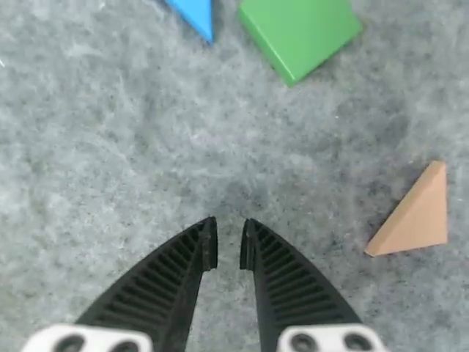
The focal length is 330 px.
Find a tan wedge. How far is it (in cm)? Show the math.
Location: (414, 213)
Endpoints: (399, 203), (447, 240)
Size in the image = sqrt((447 - 399)^2 + (240 - 203)^2) = 61 px
Physical size ≈ 2.5 cm
Distance from the camera = focal length * physical size / size in the image = 330 * 2.5 / 61 = 13.5 cm
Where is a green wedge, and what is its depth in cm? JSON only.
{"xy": [300, 30], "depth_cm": 12.4}
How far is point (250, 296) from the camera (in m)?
0.139
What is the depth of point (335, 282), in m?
0.144
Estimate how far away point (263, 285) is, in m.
0.095
